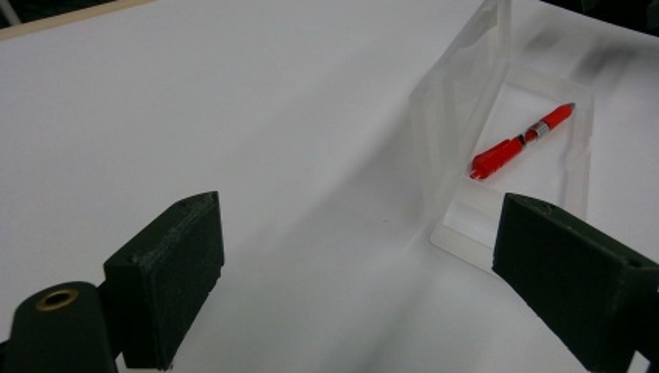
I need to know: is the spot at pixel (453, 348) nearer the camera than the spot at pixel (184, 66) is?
Yes.
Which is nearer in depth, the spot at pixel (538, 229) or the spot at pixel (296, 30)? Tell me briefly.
The spot at pixel (538, 229) is closer to the camera.
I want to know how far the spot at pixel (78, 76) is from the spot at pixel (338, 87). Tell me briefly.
Estimated: 213mm.
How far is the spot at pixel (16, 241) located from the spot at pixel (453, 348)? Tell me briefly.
Best guess: 230mm.
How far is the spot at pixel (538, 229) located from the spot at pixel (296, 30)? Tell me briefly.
Close to 331mm.
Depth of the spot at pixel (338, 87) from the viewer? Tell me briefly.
It's 289mm away.
